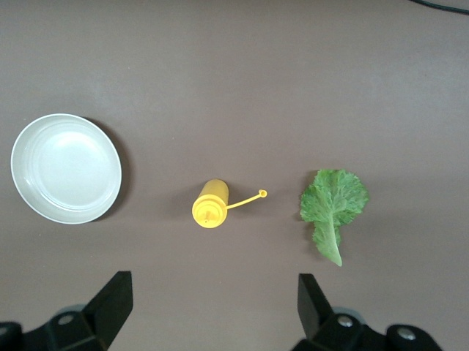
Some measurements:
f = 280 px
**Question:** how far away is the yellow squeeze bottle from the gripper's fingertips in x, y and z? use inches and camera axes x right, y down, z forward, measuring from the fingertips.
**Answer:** (-0.9, -0.7, 8.3)

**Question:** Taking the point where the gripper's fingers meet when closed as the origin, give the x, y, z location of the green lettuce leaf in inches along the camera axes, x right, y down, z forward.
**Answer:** (7.2, -0.7, 13.2)

